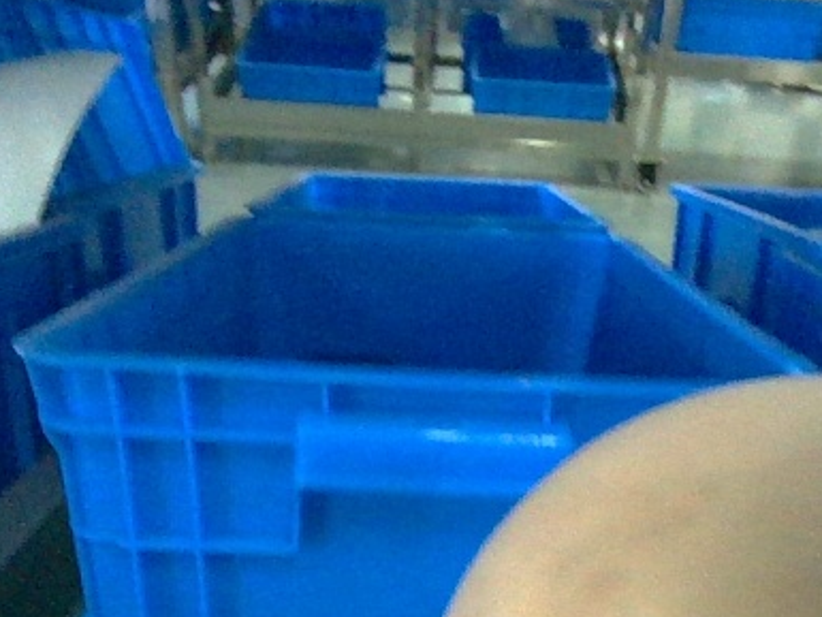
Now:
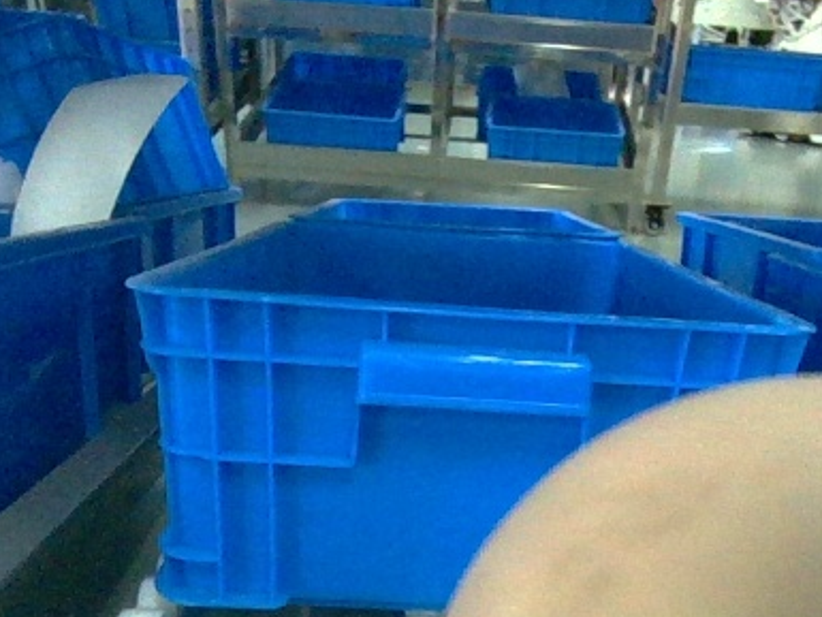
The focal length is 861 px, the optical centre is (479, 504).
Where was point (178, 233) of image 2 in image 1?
[127, 224]
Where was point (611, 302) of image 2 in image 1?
[600, 305]
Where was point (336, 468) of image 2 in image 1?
[276, 555]
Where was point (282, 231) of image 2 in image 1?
[232, 233]
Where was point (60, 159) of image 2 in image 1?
out of view
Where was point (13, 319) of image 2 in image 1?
out of view
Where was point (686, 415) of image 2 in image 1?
on the gripper
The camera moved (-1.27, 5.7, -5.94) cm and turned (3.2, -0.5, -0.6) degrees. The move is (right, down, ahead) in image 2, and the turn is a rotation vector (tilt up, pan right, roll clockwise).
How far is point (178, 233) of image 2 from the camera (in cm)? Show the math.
Match in image 1: (127, 224)
Lens distortion: small
Corrected for the turn = (127, 224) rotated by (-3.2, 0.5, 0.6) degrees = (144, 274)
Shift in y = 274 - 233 = 41 px
Pixels from centre = 274 - 504 = -230 px
Depth = (focal length * move down - pixels from centre * move ahead) / shift = (861 * 5.7 - (-230) * (-5.94)) / 41 = (4907.7 - 1366.2) / 41 = 3541.5 / 41 = 86.4 cm
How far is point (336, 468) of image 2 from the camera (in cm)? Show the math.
Match in image 1: (276, 555)
Lens distortion: small
Corrected for the turn = (276, 555) rotated by (-3.2, 0.5, 0.6) degrees = (282, 601)
Shift in y = 601 - 468 = 133 px
Pixels from centre = 601 - 504 = 97 px
Depth = (focal length * move down - pixels from centre * move ahead) / shift = (861 * 5.7 - 97 * (-5.94)) / 133 = (4907.7 - (-576.18)) / 133 = 5483.88 / 133 = 41.2 cm
